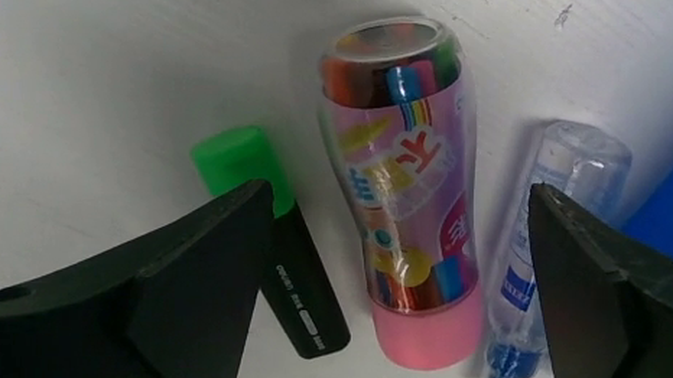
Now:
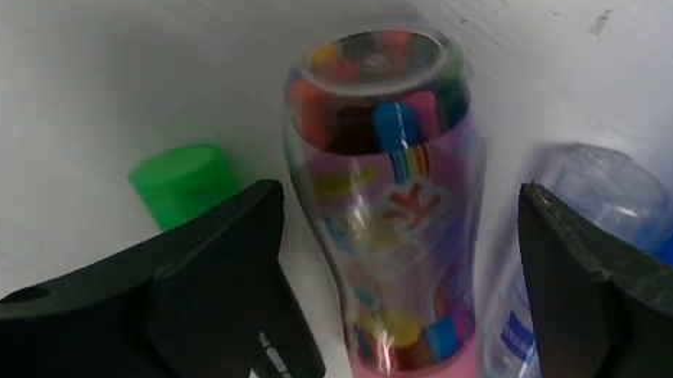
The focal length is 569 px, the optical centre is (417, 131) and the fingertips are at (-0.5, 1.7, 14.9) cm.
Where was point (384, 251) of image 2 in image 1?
[398, 193]
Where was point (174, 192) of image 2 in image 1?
[222, 164]
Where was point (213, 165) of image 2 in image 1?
[256, 140]
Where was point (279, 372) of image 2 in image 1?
[311, 335]
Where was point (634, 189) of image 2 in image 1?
[602, 148]
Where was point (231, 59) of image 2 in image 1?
[270, 54]
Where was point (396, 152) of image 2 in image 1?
[405, 105]
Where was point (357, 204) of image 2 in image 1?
[376, 150]
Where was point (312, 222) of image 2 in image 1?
[338, 175]
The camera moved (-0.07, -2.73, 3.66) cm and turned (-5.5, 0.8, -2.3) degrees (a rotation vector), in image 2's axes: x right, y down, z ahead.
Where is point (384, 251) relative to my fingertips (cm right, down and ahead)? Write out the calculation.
Match in image 1: (398, 193)
Lens distortion: small
Without the rotation = (398, 193) rotated by (5.5, -0.8, 2.3) degrees = (389, 137)
Shift in y = 137 - 251 = -114 px
Pixels from centre = 137 - 131 = 6 px
Depth = (focal length * move down - pixels from centre * move ahead) / shift = (569 * (-2.73) - 6 * 3.66) / (-114) = (-1553.37 - 21.96) / (-114) = -1575.33 / (-114) = 13.8 cm
Right of the camera = (x - centre x) * depth / focal length = (384 - 417) * 13.8 / 569 = -0.8 cm
Down from the camera = (y - centre y) * depth / focal length = (251 - 131) * 13.8 / 569 = 2.9 cm
From the fingertips = (right, down, depth) - fingertips = (-0.8, 2.9, 13.8) - (-0.5, 1.7, 14.9) = (-0.3, 1.2, -1.1) cm
Would closing now pinch that exact spot? yes
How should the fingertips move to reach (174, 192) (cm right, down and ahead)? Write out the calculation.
Match in image 1: (222, 164)
Lens distortion: small
Without the rotation = (222, 164) rotated by (5.5, -0.8, 2.3) degrees = (213, 101)
Shift in y = 101 - 192 = -91 px
Pixels from centre = 101 - 131 = -30 px
Depth = (focal length * move down - pixels from centre * move ahead) / shift = (569 * (-2.73) - (-30) * 3.66) / (-91) = (-1553.37 - (-109.8)) / (-91) = -1443.57 / (-91) = 15.9 cm
Right of the camera = (x - centre x) * depth / focal length = (174 - 417) * 15.9 / 569 = -6.8 cm
Down from the camera = (y - centre y) * depth / focal length = (192 - 131) * 15.9 / 569 = 1.7 cm
From the fingertips = (right, down, depth) - fingertips = (-6.8, 1.7, 15.9) - (-0.5, 1.7, 14.9) = (-6.3, 0.0, 1.0) cm
Would closing now pinch that exact spot? no
